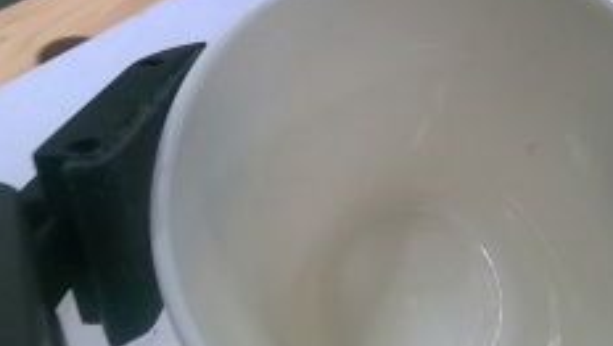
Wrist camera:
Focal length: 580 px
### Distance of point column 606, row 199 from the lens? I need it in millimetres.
The depth is 93 mm.

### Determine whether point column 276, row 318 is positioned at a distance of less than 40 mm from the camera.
no

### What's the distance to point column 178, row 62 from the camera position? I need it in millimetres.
Its depth is about 100 mm.

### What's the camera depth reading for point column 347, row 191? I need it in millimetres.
It's roughly 117 mm from the lens.

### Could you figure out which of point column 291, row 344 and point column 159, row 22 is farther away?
I think point column 159, row 22.

